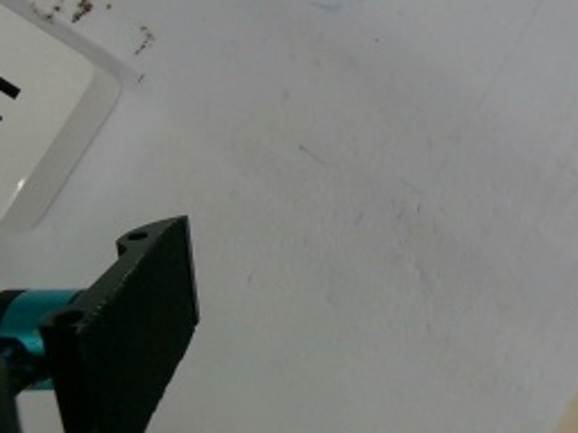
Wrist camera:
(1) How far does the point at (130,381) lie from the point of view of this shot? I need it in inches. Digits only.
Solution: 3.0
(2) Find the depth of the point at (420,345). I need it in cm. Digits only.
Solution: 23.8
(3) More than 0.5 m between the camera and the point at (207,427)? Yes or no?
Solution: No.
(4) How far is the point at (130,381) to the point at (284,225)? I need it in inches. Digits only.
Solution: 6.6
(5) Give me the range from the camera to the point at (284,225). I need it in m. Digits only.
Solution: 0.241
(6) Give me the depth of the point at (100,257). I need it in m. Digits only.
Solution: 0.245
